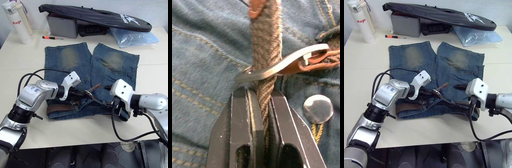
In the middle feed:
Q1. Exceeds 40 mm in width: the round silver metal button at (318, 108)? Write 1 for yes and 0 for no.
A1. 0

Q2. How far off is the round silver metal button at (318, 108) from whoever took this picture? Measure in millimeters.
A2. Depth: 93 mm.

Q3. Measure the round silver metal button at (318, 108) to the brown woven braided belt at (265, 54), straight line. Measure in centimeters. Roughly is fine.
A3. 5 cm

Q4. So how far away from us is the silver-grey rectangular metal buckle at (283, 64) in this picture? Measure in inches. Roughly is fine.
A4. The silver-grey rectangular metal buckle at (283, 64) sits about 3 in away.

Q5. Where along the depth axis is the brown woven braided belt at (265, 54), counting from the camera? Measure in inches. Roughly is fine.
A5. The camera is 3 in from the brown woven braided belt at (265, 54).

